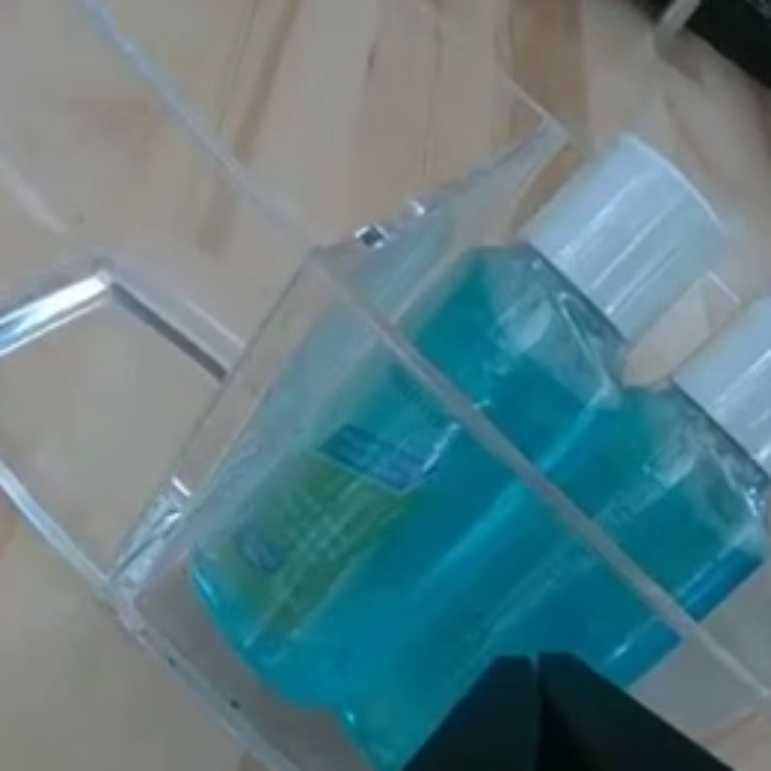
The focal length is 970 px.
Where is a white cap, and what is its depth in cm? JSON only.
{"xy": [630, 235], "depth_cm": 12.9}
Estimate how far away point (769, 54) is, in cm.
48.9
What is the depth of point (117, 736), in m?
0.144
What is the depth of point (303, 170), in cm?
24.4
